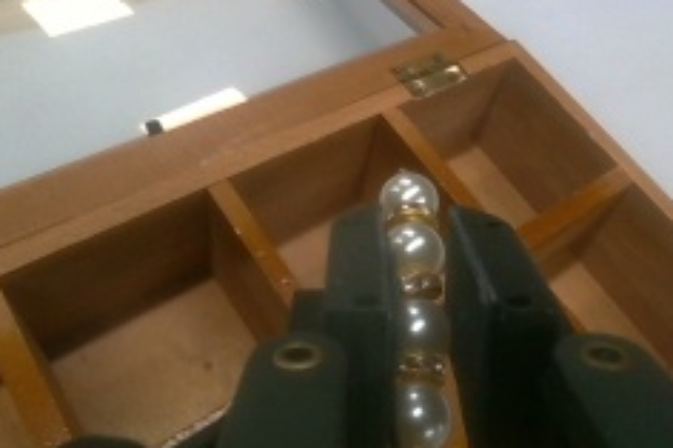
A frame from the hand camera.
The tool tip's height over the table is 10.8 centimeters.
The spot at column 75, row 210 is 5.1 centimeters above the table.
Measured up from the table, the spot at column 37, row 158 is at 0.0 centimeters.
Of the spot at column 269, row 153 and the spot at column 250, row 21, the spot at column 250, row 21 is lower.
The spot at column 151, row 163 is 4.9 centimeters above the table.
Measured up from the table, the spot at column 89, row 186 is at 4.9 centimeters.
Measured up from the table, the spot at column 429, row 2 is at 4.2 centimeters.
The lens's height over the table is 20.7 centimeters.
